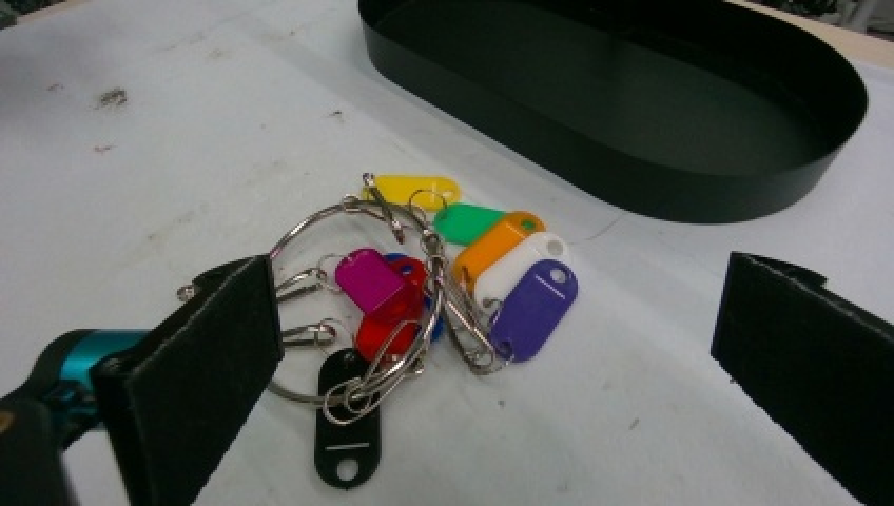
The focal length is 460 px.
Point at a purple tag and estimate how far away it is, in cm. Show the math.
Position in the image: (540, 298)
Opposite edges: (511, 295), (556, 326)
Apparent span = √((556 - 511)² + (326 - 295)²) = 55 px
Physical span ≈ 2.1 cm
Depth = focal length · physical span / apparent span = 460 · 2.1 / 55 = 17.6 cm
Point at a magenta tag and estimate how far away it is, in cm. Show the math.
Position in the image: (380, 289)
Opposite edges: (361, 307), (392, 272)
Apparent span = √((392 - 361)² + (307 - 272)²) = 47 px
Physical span ≈ 1.8 cm
Depth = focal length · physical span / apparent span = 460 · 1.8 / 47 = 17.6 cm
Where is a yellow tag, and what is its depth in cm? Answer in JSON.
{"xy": [433, 190], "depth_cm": 22.3}
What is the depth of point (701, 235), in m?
0.201
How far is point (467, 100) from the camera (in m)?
0.246
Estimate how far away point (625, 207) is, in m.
0.212
